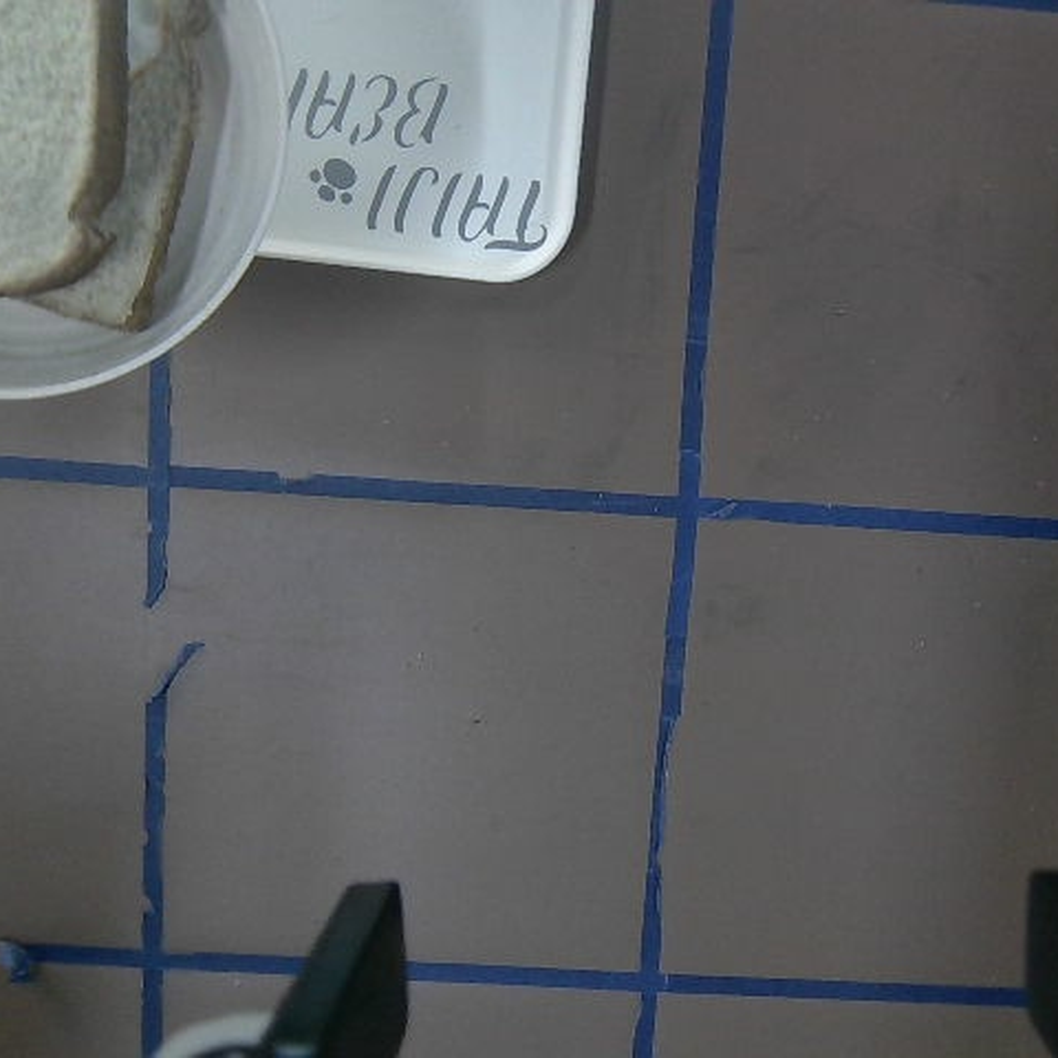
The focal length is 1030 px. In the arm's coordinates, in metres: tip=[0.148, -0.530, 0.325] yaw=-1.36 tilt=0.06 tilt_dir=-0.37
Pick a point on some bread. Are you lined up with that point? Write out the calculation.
Bread: pixel (111, 296)
Where the gripper would land: (638, 609)
Gap right in the picture ≈ -0.186 m
Gap up in the picture ≈ 0.132 m
Picture right, in the arm's axes = (cos(yaw), sin(yaw)) = (cos(-1.36), sin(-1.36)) = (0.209, -0.978)
Picture up, in the arm's axes = (-sin(yaw), cos(yaw)) = (0.978, 0.209)
Move = gap right · picture right + gap up · picture up = -0.186 · (0.209, -0.978) + 0.132 · (0.978, 0.209) = (0.090, 0.209) m
Goal = tip + move = (0.148, -0.530) + (0.090, 0.209) = (0.238, -0.321) m
Distance to move = √(0.090² + 0.209²) = 0.228 m
Lined up (within 0.02 m)? 0.228 ≥ 0.02, so no
